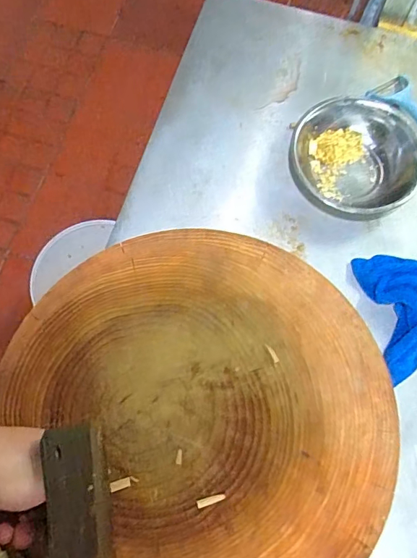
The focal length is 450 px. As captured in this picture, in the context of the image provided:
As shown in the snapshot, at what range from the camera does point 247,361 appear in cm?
45.5

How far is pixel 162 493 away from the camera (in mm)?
416

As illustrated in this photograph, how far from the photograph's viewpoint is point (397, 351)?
0.53 metres

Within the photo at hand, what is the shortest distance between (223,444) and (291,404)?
3.02 inches

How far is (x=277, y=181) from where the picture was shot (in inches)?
24.51

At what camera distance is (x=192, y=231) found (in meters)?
0.50

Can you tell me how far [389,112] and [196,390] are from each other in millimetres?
450

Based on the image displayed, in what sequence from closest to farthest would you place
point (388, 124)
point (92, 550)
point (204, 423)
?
point (92, 550) < point (204, 423) < point (388, 124)

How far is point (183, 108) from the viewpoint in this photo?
66.5cm

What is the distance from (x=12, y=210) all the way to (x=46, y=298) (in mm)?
1180

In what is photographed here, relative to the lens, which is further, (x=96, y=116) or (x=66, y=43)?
(x=66, y=43)

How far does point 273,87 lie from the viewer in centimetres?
67.6

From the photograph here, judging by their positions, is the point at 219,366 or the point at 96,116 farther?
the point at 96,116

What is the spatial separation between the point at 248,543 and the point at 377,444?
0.494 feet

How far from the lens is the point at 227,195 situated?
619 millimetres

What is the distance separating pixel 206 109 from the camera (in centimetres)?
66.1

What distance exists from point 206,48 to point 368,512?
2.152 feet

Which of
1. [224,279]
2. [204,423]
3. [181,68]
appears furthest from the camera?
[181,68]

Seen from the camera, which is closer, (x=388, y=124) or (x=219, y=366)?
(x=219, y=366)

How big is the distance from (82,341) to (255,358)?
0.579 ft

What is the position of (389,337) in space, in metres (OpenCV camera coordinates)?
(0.219, 0.071, 0.551)

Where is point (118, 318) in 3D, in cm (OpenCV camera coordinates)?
(-9.4, 4.0, 46.9)

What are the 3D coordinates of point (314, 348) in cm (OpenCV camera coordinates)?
(10.7, 7.0, 45.8)
